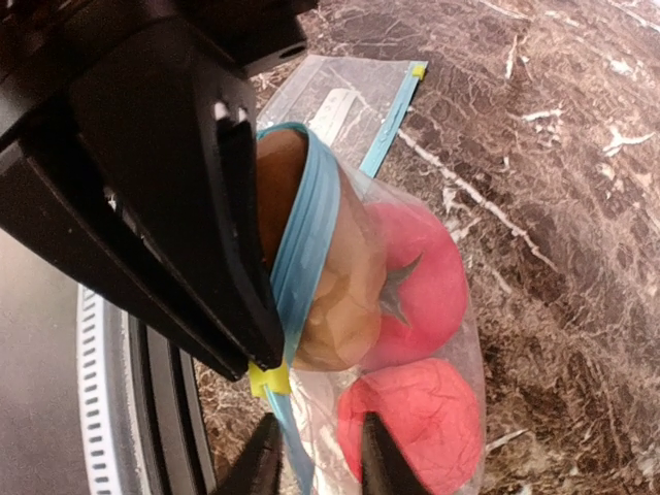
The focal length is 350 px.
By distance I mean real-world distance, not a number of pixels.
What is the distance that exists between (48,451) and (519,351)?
381mm

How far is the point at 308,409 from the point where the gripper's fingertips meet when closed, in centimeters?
10.0

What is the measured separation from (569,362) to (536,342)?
0.024m

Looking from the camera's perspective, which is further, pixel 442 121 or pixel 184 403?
pixel 442 121

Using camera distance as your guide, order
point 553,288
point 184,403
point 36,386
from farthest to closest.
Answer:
point 36,386 → point 184,403 → point 553,288

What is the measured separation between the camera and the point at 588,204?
0.631 ft

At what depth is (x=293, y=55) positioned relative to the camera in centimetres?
9.2

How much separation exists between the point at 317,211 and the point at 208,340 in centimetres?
4.5

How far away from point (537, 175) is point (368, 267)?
182mm

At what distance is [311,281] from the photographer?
96 mm

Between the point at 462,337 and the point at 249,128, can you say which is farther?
the point at 462,337

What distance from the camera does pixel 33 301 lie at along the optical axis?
0.308 meters

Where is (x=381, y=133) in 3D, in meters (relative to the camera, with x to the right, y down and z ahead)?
(0.048, -0.090, 0.266)

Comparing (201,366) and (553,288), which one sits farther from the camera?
(201,366)

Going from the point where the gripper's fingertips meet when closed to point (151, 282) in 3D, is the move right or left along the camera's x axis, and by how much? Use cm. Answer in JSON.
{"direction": "left", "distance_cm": 3.5}

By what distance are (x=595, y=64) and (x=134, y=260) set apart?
0.402 metres

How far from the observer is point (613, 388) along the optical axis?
14.1 centimetres

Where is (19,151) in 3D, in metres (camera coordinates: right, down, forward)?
(-0.049, -0.016, 0.042)

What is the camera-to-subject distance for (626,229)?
176mm

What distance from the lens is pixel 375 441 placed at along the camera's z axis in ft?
0.238

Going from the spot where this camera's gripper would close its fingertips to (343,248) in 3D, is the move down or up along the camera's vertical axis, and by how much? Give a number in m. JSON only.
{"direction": "up", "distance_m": 0.052}

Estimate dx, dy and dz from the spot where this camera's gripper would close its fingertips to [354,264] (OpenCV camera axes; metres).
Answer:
(0.010, -0.047, 0.011)

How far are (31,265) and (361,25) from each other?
0.499 meters

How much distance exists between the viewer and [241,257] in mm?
82

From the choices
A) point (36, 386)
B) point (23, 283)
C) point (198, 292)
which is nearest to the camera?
point (198, 292)

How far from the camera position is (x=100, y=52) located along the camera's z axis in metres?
0.037

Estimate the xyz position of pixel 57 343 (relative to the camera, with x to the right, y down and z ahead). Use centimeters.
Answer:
(-25.5, 9.2, 26.8)
